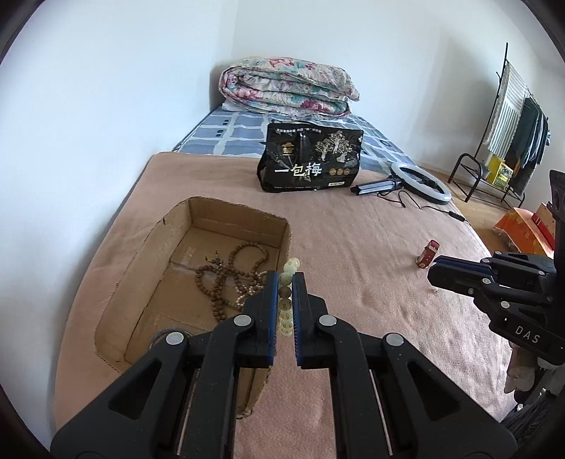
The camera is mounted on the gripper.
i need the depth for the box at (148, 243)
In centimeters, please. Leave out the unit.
23.8

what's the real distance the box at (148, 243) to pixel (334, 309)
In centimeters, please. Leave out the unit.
26.3

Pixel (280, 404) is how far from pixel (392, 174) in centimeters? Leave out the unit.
71.0

